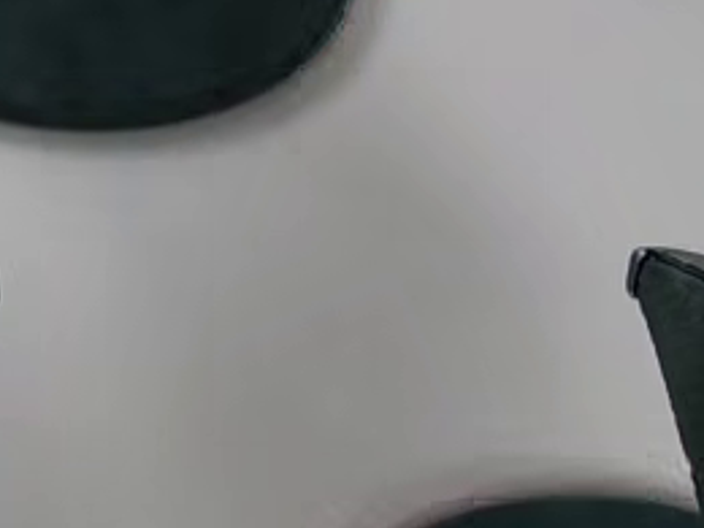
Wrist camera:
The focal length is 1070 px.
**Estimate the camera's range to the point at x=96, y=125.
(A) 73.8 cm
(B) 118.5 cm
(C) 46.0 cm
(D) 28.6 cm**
(D)

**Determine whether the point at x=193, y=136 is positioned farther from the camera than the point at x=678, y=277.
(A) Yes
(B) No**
(A)

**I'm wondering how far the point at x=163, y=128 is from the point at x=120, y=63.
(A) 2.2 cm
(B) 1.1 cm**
(A)

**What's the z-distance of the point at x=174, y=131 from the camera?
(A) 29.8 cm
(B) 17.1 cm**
(A)

